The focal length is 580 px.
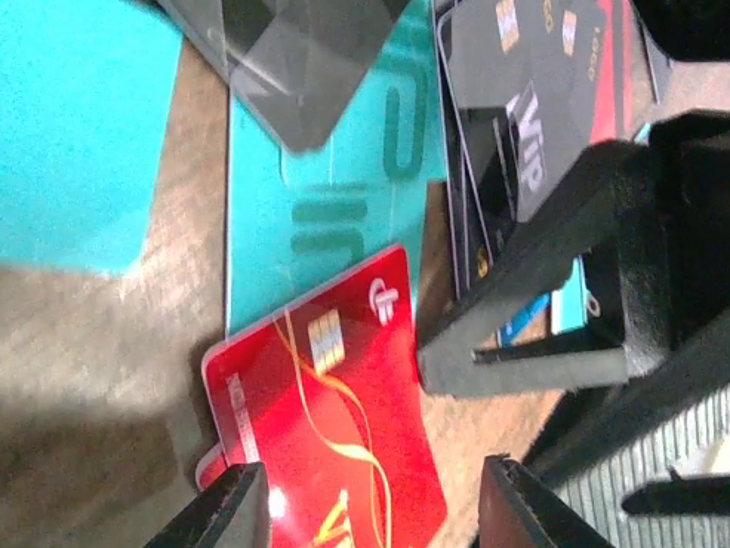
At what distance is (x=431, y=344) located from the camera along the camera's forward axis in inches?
5.46

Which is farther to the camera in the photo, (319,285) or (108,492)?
(319,285)

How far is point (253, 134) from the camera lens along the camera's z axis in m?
0.09

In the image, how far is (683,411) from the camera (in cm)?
8.5

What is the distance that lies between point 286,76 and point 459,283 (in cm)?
7.4

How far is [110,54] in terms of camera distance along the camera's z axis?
74 millimetres

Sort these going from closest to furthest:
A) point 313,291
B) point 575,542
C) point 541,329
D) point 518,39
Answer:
point 575,542, point 313,291, point 518,39, point 541,329

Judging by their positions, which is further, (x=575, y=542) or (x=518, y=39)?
(x=518, y=39)

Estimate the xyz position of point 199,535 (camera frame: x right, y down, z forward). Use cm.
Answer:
(-2.0, 3.1, 6.8)

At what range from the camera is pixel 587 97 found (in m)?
0.18

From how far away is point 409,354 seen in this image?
0.450 feet

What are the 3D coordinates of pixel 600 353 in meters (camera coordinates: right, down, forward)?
(0.063, 0.021, 0.154)

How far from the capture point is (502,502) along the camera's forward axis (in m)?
0.08

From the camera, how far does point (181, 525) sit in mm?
71

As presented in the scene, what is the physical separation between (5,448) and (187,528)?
27mm

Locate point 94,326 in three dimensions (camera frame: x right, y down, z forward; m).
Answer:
(-0.037, 0.007, 0.080)

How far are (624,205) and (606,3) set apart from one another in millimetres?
81

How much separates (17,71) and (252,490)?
64mm

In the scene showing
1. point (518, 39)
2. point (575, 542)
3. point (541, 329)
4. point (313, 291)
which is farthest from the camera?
point (541, 329)

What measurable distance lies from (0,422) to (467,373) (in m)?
0.10

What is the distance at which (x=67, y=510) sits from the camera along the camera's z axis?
0.269ft

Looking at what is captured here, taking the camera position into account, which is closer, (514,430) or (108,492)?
(108,492)

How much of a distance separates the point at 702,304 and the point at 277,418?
0.11 metres
